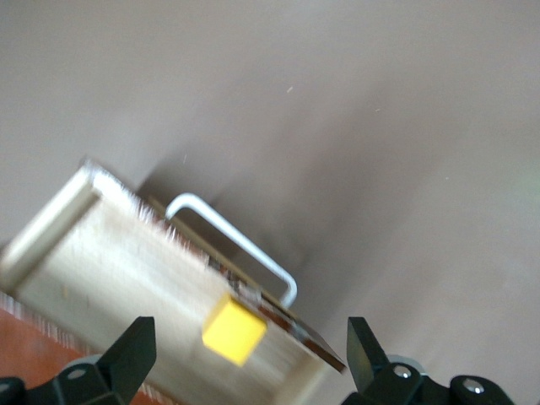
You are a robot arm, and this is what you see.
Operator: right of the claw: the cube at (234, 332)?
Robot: no
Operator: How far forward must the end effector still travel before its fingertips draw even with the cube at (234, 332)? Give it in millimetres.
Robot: 163 millimeters
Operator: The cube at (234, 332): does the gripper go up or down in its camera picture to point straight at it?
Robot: down
